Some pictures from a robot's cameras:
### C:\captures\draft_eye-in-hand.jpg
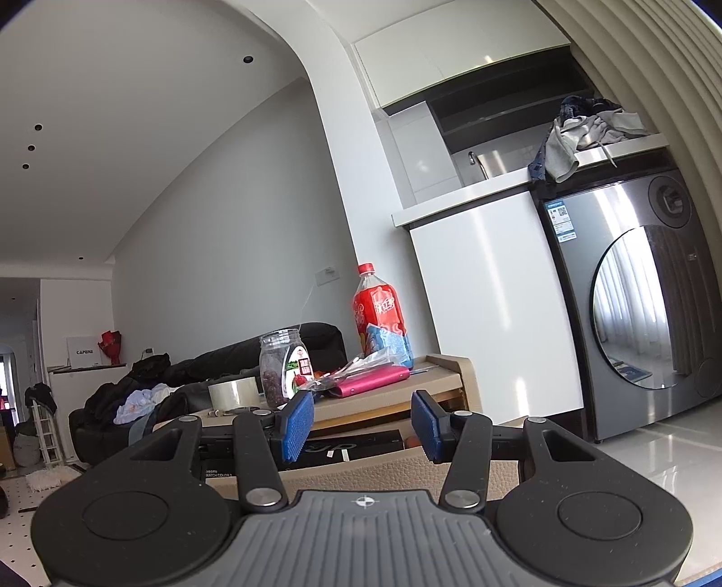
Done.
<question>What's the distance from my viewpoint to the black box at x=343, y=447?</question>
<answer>Roughly 1.3 feet.</answer>
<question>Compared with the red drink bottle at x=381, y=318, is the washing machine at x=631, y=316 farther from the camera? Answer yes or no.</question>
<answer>Yes.</answer>
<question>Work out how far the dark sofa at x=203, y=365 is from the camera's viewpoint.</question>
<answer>Roughly 7.2 feet.</answer>
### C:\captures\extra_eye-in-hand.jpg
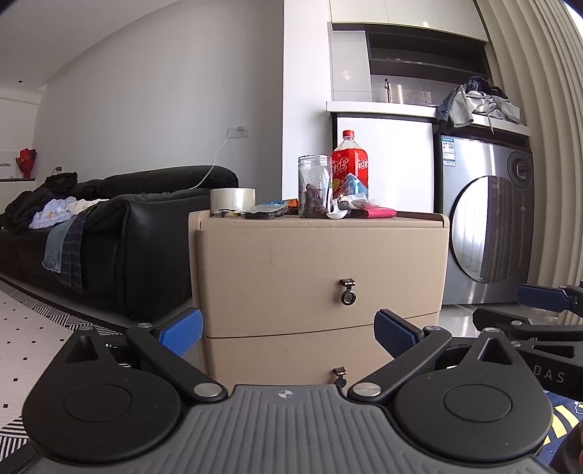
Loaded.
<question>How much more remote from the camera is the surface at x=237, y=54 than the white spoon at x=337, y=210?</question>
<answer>Roughly 4.3 feet.</answer>
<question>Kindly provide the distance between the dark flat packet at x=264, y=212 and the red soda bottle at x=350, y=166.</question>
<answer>Roughly 1.0 feet.</answer>
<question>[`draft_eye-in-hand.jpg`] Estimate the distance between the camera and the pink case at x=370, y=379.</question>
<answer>Roughly 1.5 feet.</answer>
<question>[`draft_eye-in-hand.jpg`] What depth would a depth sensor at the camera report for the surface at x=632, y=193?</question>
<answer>Roughly 2.5 feet.</answer>
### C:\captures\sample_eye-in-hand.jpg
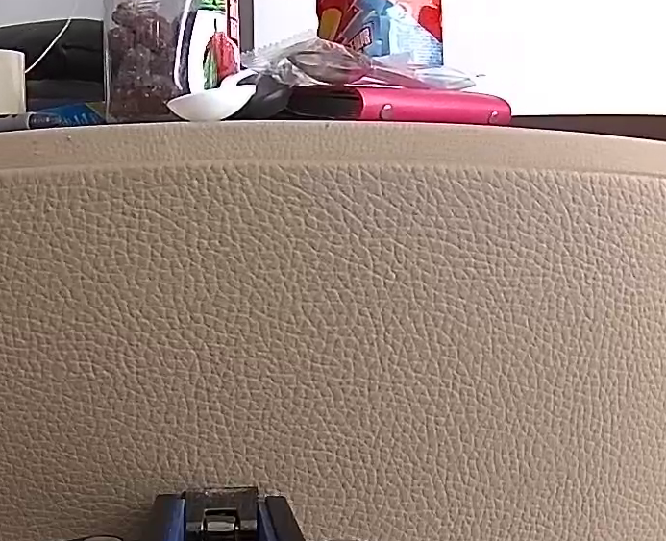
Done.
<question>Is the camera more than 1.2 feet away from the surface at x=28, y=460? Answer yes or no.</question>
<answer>No.</answer>
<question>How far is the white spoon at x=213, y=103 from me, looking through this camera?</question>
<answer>Roughly 0.9 feet.</answer>
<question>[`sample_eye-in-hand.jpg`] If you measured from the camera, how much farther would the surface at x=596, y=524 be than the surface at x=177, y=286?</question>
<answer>Roughly 0.1 feet.</answer>
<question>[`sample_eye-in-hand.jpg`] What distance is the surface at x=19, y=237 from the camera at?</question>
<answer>Roughly 0.5 feet.</answer>
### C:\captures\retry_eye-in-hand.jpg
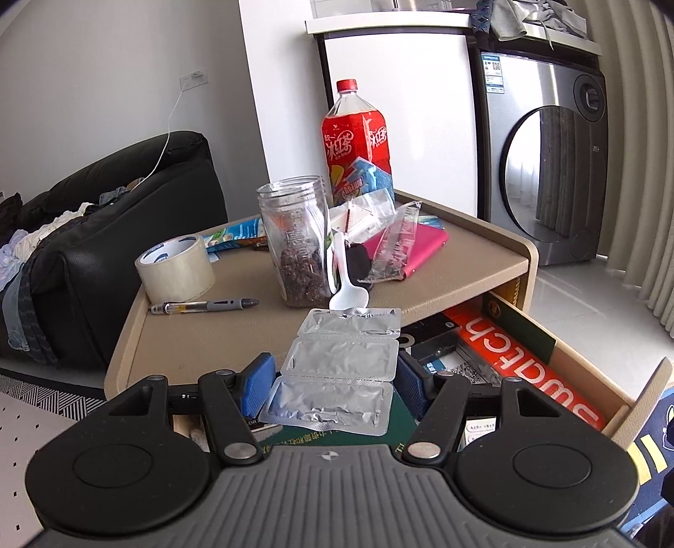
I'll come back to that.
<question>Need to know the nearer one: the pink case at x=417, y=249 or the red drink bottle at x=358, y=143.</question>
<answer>The pink case.</answer>
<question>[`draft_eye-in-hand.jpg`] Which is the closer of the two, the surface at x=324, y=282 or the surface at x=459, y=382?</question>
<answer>The surface at x=459, y=382.</answer>
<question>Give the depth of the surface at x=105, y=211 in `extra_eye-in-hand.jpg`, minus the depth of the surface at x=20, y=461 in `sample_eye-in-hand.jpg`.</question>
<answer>2.4 feet.</answer>
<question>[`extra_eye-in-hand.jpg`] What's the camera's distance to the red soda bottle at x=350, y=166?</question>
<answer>Roughly 2.1 feet.</answer>
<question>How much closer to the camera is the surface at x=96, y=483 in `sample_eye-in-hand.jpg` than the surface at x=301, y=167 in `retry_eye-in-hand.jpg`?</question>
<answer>3.1 feet.</answer>
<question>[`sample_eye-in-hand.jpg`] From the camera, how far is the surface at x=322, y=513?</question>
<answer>Roughly 0.5 feet.</answer>
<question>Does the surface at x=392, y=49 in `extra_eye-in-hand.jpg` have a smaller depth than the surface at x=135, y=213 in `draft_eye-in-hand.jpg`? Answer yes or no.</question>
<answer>Yes.</answer>
